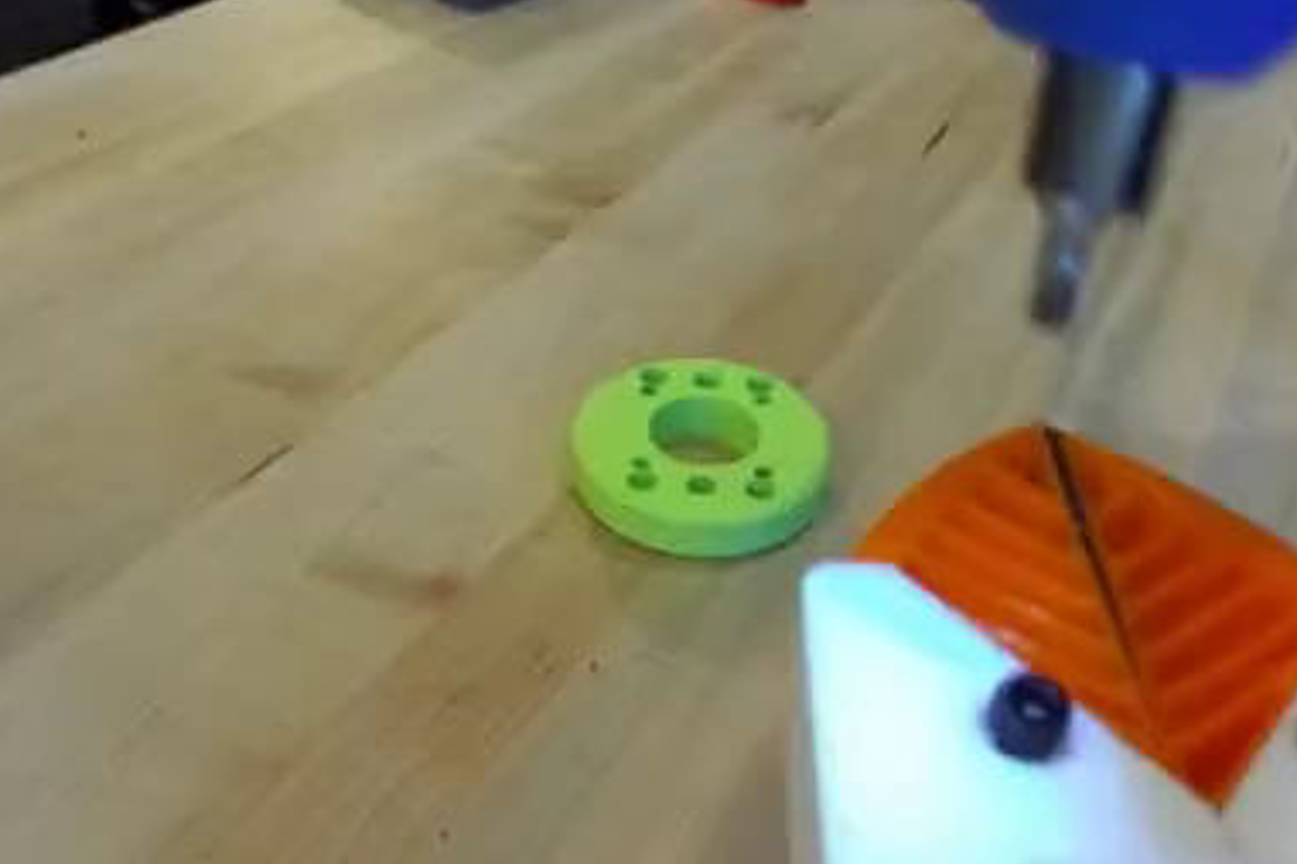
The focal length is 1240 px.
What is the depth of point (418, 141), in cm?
61.5
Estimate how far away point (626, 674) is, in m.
0.36
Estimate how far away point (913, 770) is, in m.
0.11
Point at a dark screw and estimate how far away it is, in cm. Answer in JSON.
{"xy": [1025, 715], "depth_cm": 11.0}
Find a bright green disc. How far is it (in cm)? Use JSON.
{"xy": [701, 435], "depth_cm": 44.0}
